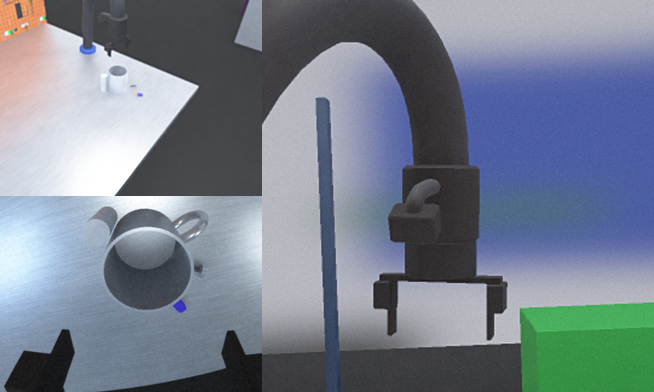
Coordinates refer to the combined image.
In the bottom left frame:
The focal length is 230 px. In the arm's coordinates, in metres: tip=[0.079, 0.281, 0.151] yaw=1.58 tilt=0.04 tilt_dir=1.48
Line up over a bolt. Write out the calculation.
Bolt: at (201, 270)
Going straight down, the gripper lands at: (142, 241)
Offset right in the image ≈ 0.079 m
Offset up in the image ≈ -0.037 m
Image right, in the arm's axes = (cos(yaw), sin(yaw)) = (cos(1.58), sin(1.58)) = (-0.009, 1.000)
Image up, in the arm's axes = (-sin(yaw), cos(yaw)) = (-1.000, -0.009)
Move = offset right × image right + offset up × image up = 0.079 × (-0.009, 1.000) + (-0.037) × (-1.000, -0.009) = (0.036, 0.079) m
Goal = tip + move = (0.079, 0.281) + (0.036, 0.079) = (0.115, 0.360) m
Distance to move = √(0.036² + 0.079²) = 0.087 m
Lined up before moving (within 0.02 m)? 0.087 ≥ 0.02, so no
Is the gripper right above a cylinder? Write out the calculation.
Cylinder: at (100, 226)
Going straight down, the gripper lands at: (142, 241)
Offset right in the image ≈ -0.041 m
Offset up in the image ≈ 0.039 m
Image right, in the arm's axes = (cos(yaw), sin(yaw)) = (cos(1.58), sin(1.58)) = (-0.009, 1.000)
Image up, in the arm's axes = (-sin(yaw), cos(yaw)) = (-1.000, -0.009)
Move = offset right × image right + offset up × image up = -0.041 × (-0.009, 1.000) + 0.039 × (-1.000, -0.009) = (-0.039, -0.041) m
Goal = tip + move = (0.079, 0.281) + (-0.039, -0.041) = (0.040, 0.240) m
Distance to move = √((-0.039)² + (-0.041)²) = 0.057 m
Lined up (within 0.02 m)? 0.057 ≥ 0.02, so no
